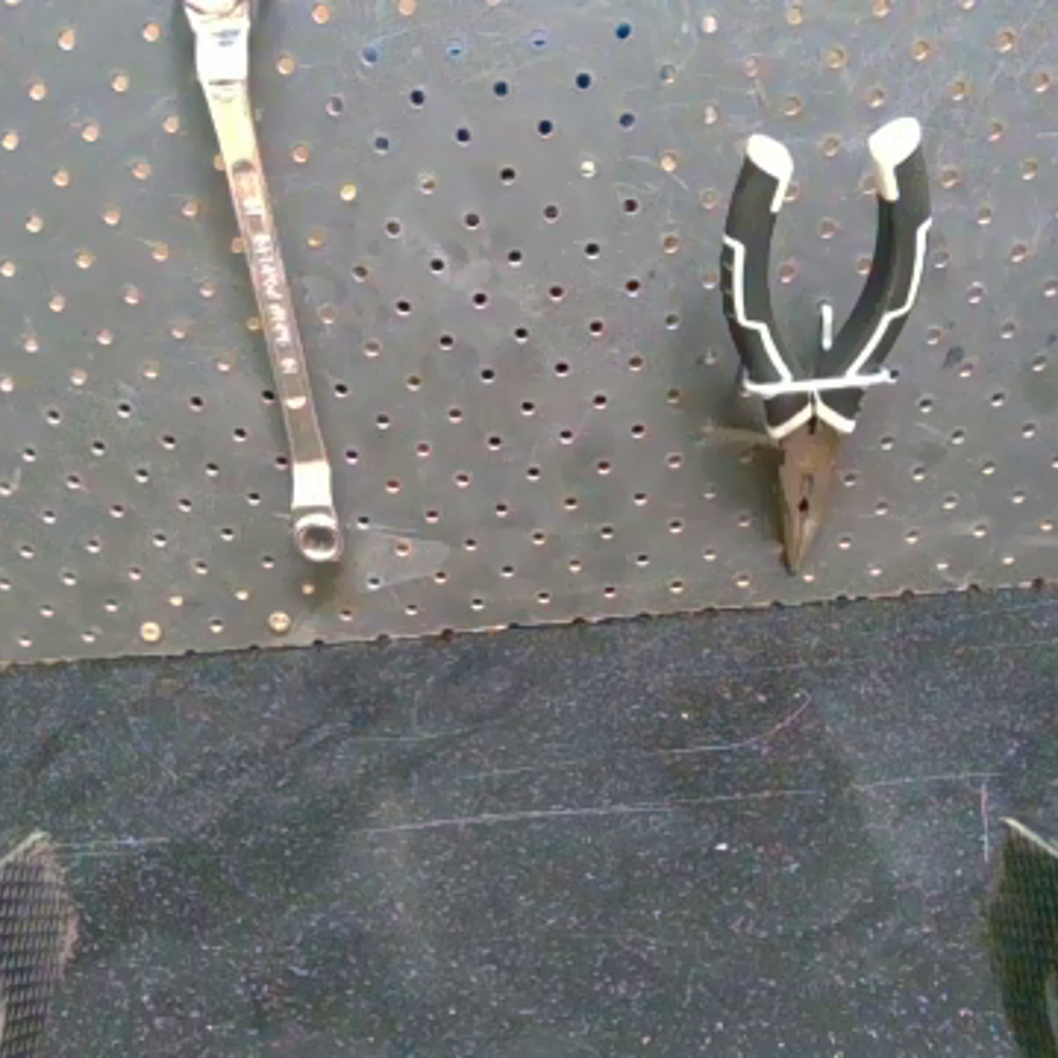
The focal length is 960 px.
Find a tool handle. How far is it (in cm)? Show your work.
Location: (856, 351)
Opposite edges: (848, 421), (913, 123)
Span in pixels = sqrt((913 - 848)^2 + (421 - 123)^2) = 305 px
Physical span: about 9.2 cm
Depth = focal length * physical span / span in pixels = 960 * 9.2 / 305 = 29.0 cm
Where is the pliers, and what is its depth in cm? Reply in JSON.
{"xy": [809, 392], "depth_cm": 31.1}
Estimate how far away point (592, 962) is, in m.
0.25
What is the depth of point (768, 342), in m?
0.31
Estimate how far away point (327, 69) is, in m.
0.29
